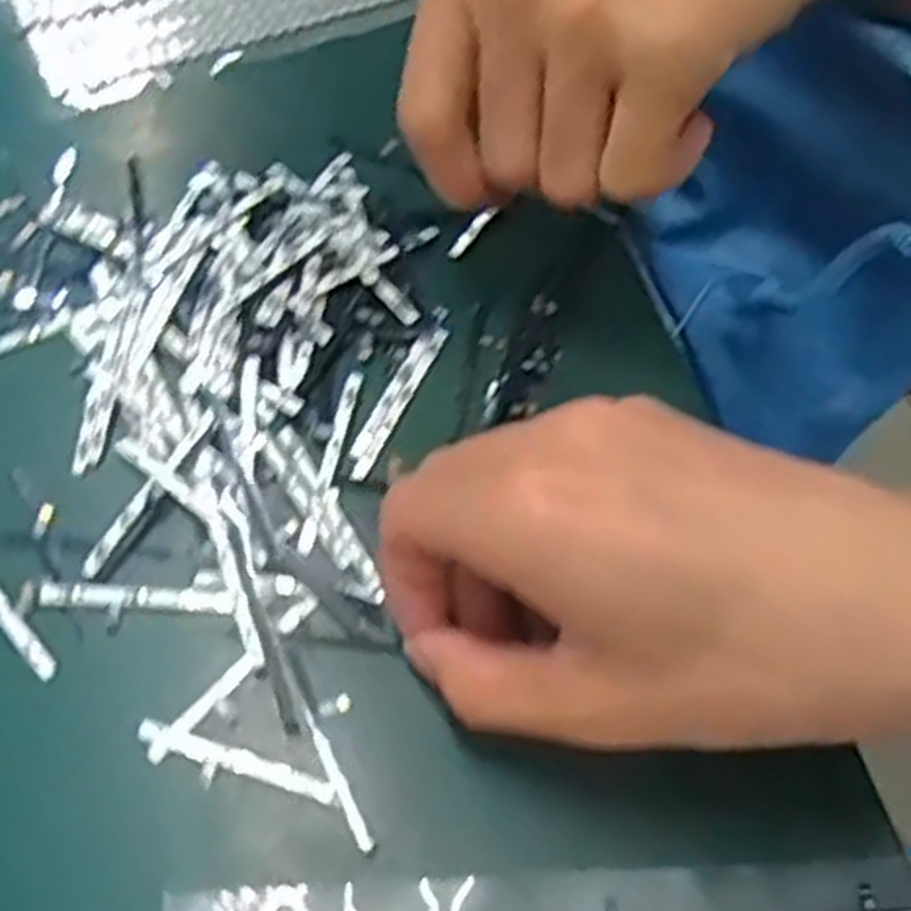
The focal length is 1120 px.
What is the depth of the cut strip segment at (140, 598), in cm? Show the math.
Edges: (21, 594), (234, 604)
Actual size ≈ 5.9 cm
Size in pixels = sqrt((234 - 21)^2 + (604 - 594)^2) = 213 px
Depth = focal length * actual size / size in pixels = 1120 * 5.9 / 213 = 31.0 cm
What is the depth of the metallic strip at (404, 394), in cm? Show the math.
Edges: (438, 325), (349, 478)
Actual size ≈ 5.5 cm
Size in pixels = sqrt((438 - 349)^2 + (478 - 325)^2) = 177 px
Depth = focal length * actual size / size in pixels = 1120 * 5.5 / 177 = 34.8 cm
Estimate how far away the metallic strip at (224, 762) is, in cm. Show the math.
Edges: (137, 736), (333, 799)
Actual size ≈ 5.3 cm
Size in pixels = sqrt((333 - 137)^2 + (799 - 736)^2) = 206 px
Depth = focal length * actual size / size in pixels = 1120 * 5.3 / 206 = 28.8 cm
